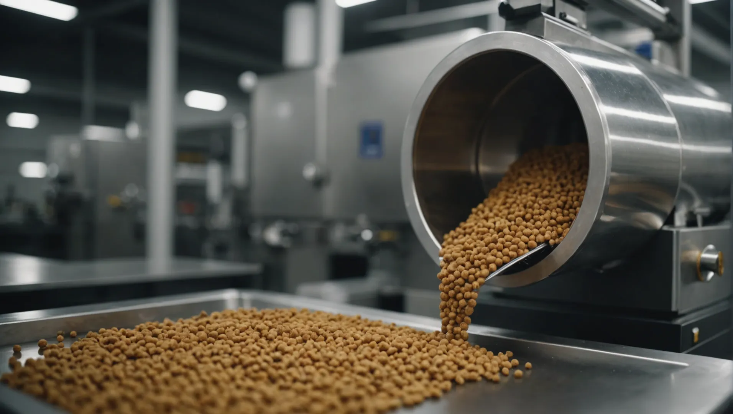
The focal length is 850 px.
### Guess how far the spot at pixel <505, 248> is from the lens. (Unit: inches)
About 35.9 inches from the camera.

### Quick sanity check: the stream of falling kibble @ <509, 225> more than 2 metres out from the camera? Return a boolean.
False

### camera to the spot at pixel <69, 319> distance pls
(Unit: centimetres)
I'd estimate 100.3 centimetres.

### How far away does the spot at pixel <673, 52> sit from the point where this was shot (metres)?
1.196 metres from the camera.

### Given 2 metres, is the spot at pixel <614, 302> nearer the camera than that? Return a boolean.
True

